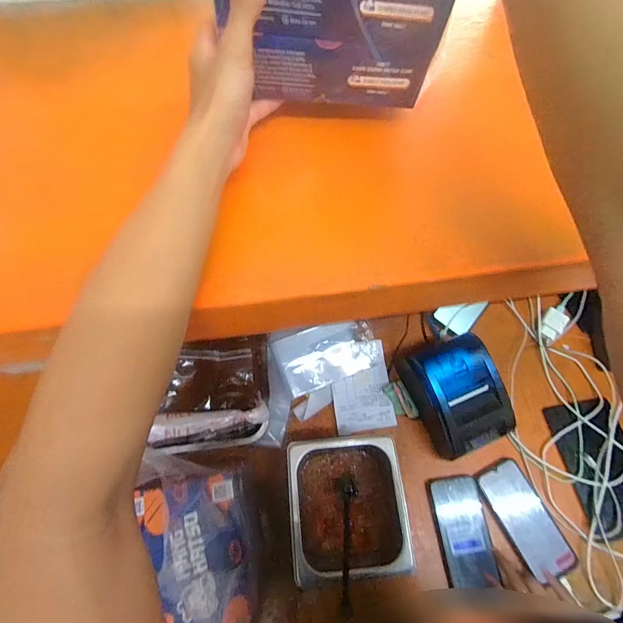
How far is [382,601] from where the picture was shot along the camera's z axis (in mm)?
546

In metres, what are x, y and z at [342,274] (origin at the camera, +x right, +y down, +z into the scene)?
(0.026, -0.031, 0.295)

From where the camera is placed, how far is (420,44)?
28.0cm

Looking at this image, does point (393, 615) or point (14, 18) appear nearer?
point (14, 18)

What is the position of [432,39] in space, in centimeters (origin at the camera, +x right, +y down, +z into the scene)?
(9.5, -21.4, 27.5)

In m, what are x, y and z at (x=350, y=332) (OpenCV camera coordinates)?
(0.071, 0.039, 0.634)

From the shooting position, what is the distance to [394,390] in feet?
2.040

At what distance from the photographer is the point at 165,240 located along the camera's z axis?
0.217 metres

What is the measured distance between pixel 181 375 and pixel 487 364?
49.1 centimetres

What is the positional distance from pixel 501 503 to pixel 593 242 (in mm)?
529

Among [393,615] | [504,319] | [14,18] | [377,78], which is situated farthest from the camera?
[504,319]

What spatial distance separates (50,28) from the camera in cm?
39.8

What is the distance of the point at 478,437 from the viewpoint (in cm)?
58.0

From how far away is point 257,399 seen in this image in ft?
1.768

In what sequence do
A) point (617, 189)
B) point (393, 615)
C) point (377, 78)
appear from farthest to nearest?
point (393, 615), point (377, 78), point (617, 189)

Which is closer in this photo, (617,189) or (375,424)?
(617,189)

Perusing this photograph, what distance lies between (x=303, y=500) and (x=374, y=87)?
548 mm

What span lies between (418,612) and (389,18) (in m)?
0.731

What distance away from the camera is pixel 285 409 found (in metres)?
0.617

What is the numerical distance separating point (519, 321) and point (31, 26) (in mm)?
867

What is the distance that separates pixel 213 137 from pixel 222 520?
41.9 centimetres

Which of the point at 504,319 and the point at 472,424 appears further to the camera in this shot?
the point at 504,319

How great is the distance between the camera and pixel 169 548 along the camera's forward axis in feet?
1.335
